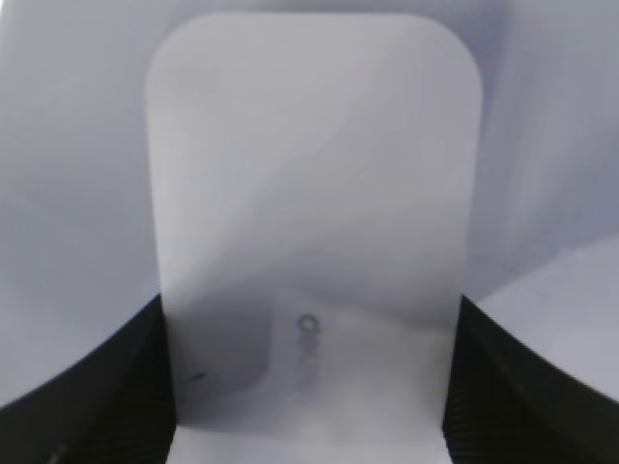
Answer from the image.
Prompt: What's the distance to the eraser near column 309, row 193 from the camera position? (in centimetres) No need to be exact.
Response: About 9 cm.

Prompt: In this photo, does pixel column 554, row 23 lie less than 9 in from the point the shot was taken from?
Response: yes

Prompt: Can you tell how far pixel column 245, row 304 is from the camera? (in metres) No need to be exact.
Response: 0.10 m from the camera.

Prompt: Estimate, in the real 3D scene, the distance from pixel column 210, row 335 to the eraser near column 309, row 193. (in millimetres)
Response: Best guess: 37 mm.

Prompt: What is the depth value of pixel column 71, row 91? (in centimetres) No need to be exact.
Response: Close to 12 cm.

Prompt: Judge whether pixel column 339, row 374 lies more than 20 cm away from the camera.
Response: no

